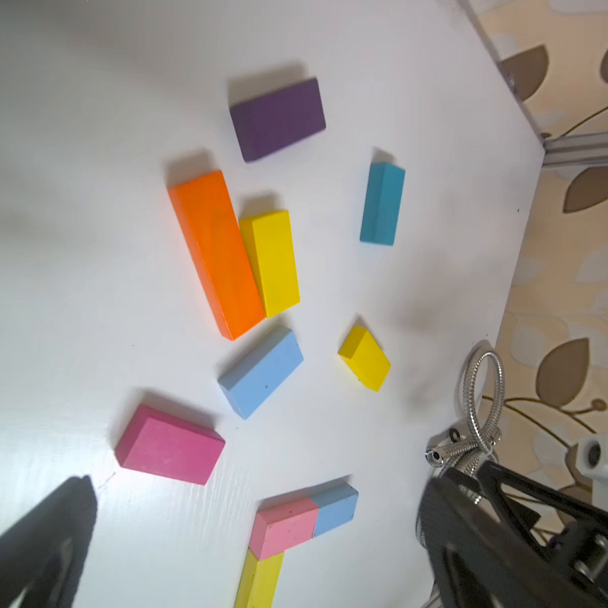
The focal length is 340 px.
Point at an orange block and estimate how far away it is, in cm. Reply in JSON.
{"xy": [200, 199], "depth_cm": 17.9}
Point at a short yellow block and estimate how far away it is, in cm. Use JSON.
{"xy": [265, 231], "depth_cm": 20.7}
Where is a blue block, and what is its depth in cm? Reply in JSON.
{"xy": [271, 362], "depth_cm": 23.1}
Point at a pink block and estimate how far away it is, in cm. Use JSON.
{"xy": [166, 446], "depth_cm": 19.5}
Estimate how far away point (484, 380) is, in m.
0.50
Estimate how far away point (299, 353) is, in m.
0.24
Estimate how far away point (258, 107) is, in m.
0.19
